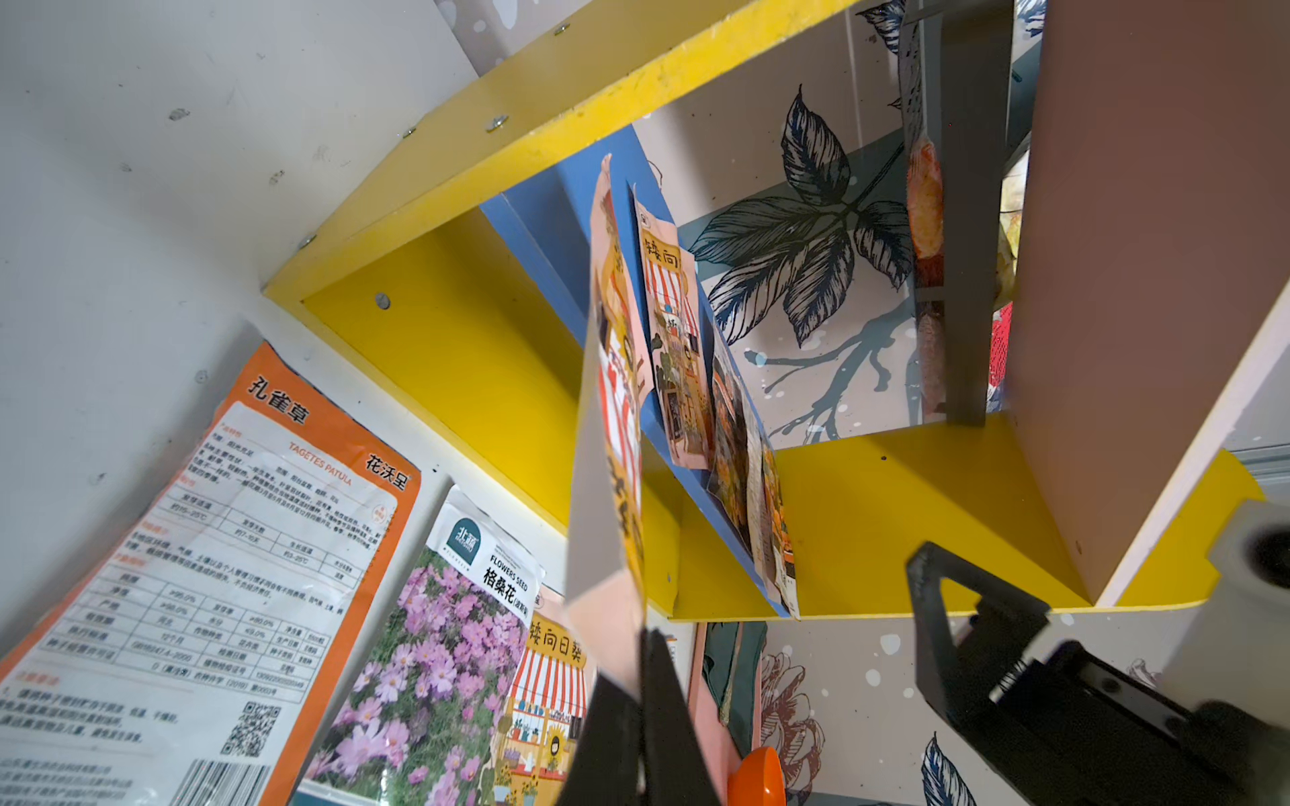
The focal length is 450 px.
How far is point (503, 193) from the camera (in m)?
0.17
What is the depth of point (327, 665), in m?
0.21
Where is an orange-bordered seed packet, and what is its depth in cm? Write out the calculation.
Location: (209, 522)
Endpoints: (110, 555), (319, 727)
Apparent size = √((319 − 110)² + (727 − 555)²) = 271 px
True size ≈ 10.6 cm
Depth = focal length × true size / apparent size = 450 × 10.6 / 271 = 17.6 cm
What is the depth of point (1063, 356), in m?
0.34
